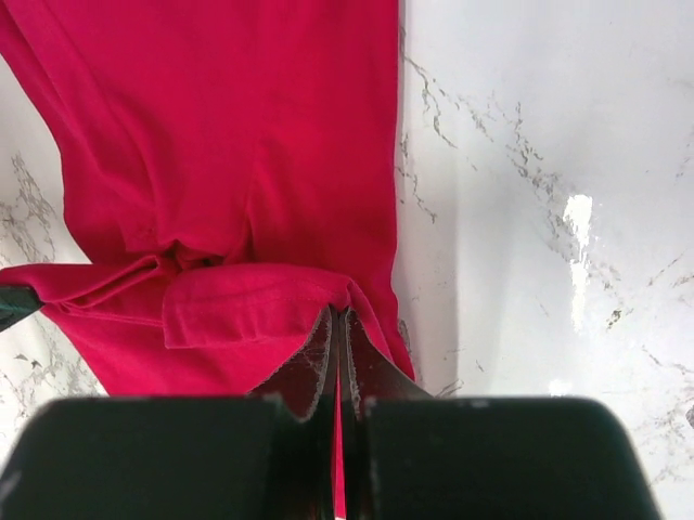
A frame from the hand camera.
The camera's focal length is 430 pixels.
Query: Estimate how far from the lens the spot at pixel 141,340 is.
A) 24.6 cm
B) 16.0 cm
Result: A)
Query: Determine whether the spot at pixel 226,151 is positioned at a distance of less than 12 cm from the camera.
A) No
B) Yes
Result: A)
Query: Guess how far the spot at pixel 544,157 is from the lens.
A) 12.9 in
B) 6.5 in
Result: B)
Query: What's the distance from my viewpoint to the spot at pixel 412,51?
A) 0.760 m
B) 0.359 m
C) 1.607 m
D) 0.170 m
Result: D)
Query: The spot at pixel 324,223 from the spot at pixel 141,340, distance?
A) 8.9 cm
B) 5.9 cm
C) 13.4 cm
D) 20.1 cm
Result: C)
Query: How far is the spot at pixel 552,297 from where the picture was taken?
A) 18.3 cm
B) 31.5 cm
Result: A)
